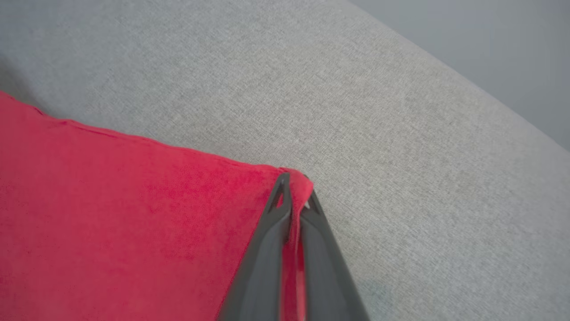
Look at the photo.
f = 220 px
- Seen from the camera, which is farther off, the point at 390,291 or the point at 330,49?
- The point at 330,49.
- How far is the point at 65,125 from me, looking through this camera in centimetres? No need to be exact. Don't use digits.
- Seventeen centimetres.
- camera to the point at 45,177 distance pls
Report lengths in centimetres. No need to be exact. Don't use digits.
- Sixteen centimetres.
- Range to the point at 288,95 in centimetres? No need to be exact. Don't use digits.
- Nineteen centimetres.
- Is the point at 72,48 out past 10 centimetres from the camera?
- Yes.
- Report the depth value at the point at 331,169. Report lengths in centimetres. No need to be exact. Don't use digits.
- Seventeen centimetres.
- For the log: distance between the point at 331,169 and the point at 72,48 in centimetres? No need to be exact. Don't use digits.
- Twenty-six centimetres.
